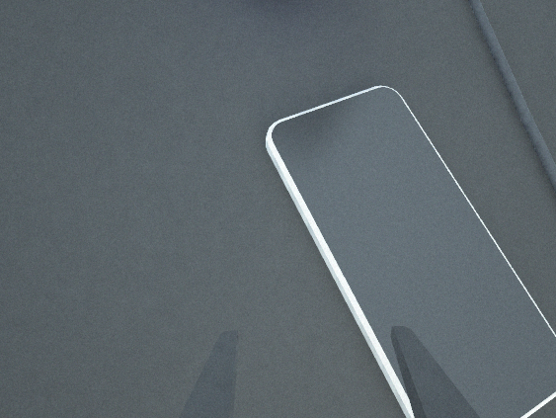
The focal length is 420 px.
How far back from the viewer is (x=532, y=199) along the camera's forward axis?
20.7cm

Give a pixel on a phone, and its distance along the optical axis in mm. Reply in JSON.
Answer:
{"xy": [417, 255], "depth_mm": 178}

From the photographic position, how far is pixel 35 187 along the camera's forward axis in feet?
0.563

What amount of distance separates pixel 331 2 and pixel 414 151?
10.1cm

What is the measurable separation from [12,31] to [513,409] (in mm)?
269

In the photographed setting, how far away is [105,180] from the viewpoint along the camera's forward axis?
0.580 ft

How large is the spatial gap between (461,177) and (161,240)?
145 mm

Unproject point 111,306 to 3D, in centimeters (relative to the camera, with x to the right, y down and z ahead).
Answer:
(-6.3, 3.7, 16.1)

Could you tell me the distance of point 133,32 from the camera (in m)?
0.204

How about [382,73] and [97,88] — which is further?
[382,73]

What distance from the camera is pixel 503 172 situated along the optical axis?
209mm

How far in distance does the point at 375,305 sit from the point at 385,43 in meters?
0.143

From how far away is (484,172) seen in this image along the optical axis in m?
0.208

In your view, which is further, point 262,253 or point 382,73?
point 382,73

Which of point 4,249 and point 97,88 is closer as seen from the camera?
point 4,249

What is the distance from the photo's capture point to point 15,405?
14.6 centimetres

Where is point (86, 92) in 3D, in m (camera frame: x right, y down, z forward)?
(-0.086, -0.053, 0.189)

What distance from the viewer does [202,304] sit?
0.545 ft
